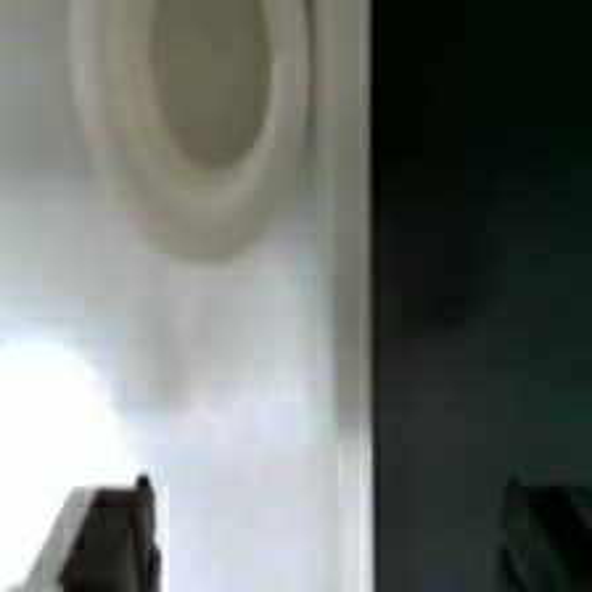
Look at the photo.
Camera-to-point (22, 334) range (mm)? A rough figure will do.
The distance from the camera to point (22, 334) is 95 mm.
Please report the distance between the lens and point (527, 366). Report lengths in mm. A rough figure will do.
Point (527, 366) appears at a camera distance of 109 mm.
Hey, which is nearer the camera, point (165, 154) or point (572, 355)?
Between point (165, 154) and point (572, 355), the one that comes first in depth is point (165, 154).
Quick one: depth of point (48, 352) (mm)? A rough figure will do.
Relative to the camera, point (48, 352) sits at a depth of 97 mm.
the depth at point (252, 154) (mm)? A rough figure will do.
Point (252, 154) has a depth from the camera of 88 mm.
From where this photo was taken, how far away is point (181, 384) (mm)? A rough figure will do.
Seen from the camera, point (181, 384) lies at a depth of 101 mm.
